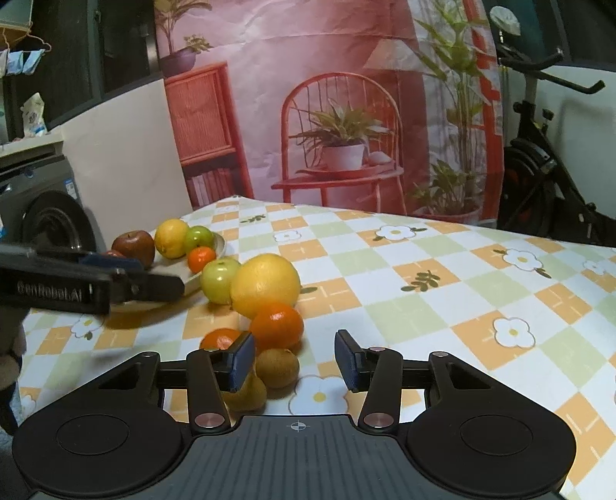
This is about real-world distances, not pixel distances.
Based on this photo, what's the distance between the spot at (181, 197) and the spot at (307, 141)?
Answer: approx. 62.9cm
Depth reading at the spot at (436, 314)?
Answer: approx. 22.2cm
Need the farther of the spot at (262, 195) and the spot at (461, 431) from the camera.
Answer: the spot at (262, 195)
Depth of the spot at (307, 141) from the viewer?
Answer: approx. 85.2cm
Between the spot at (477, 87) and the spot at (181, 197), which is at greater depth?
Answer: the spot at (181, 197)
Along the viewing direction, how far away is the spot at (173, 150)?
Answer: approx. 106.6cm
